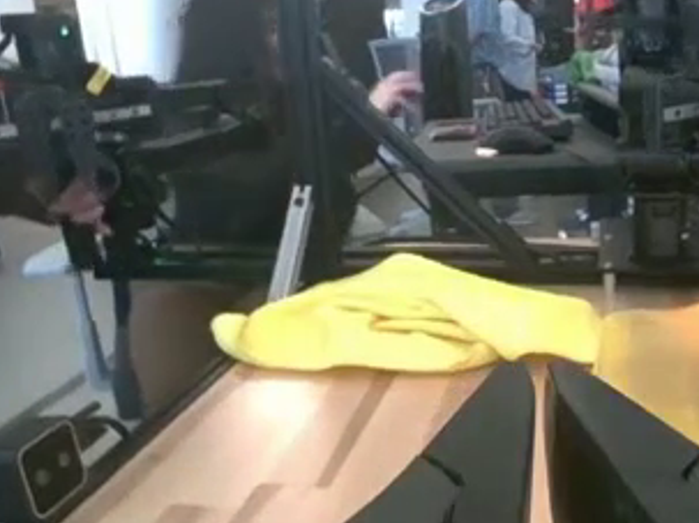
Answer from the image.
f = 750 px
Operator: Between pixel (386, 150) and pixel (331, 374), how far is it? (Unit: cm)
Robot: 30.0 cm
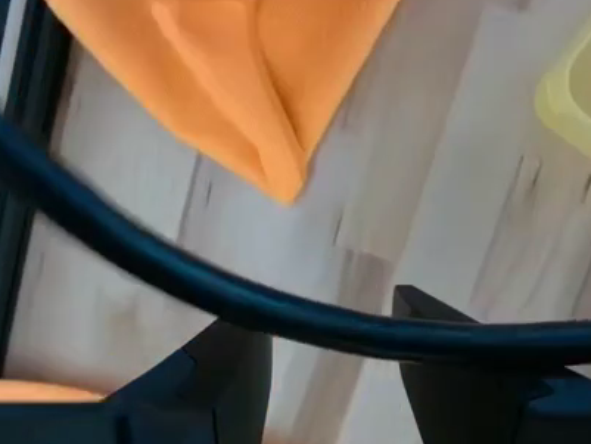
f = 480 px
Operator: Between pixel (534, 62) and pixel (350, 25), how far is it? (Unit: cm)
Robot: 9.9 cm
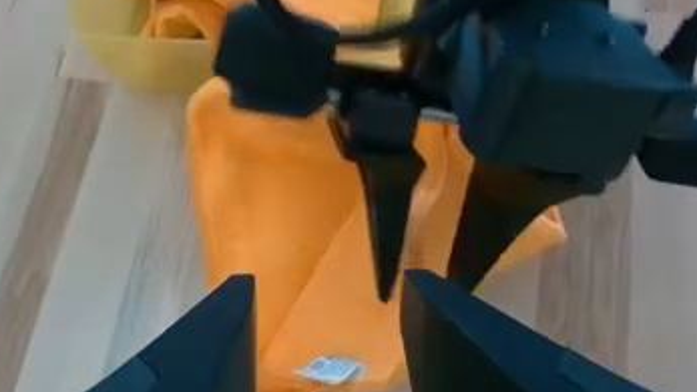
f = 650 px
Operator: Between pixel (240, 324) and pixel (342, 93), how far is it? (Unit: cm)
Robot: 15.8 cm
